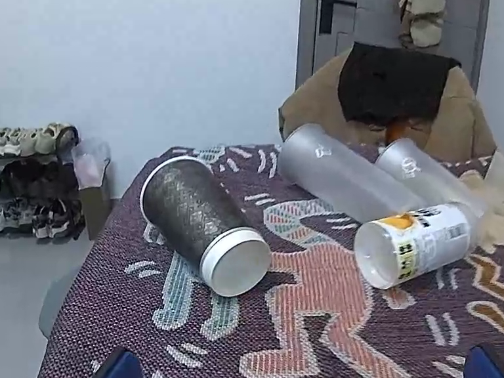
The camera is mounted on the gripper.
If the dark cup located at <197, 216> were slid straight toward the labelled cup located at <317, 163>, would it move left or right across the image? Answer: right
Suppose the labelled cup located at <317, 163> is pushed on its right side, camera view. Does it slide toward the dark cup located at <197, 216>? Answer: yes
